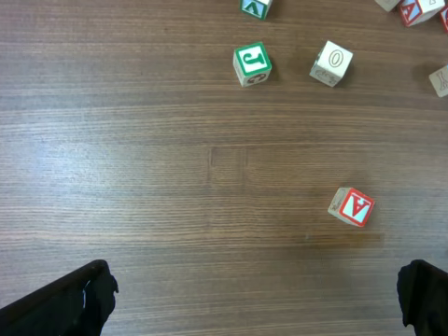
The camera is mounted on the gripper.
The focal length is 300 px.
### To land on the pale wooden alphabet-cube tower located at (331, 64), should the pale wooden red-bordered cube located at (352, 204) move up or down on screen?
up

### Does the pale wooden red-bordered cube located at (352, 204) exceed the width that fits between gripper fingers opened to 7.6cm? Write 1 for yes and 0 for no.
0

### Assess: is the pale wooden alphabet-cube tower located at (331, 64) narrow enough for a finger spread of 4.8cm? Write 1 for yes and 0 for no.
1

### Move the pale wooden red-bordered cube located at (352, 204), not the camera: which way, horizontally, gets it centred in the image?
left

